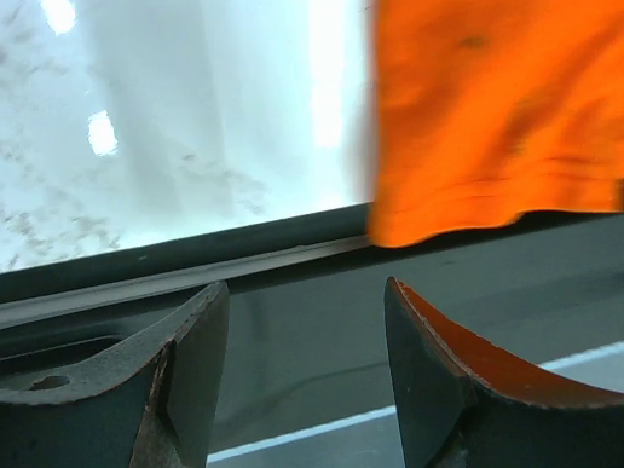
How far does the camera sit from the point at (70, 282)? 17.3 cm
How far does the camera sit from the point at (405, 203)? 17.3 cm
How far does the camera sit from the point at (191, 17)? 12.8 cm
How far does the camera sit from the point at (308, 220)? 18.2 cm
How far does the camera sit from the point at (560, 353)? 28.7 cm
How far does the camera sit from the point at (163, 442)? 8.5 cm
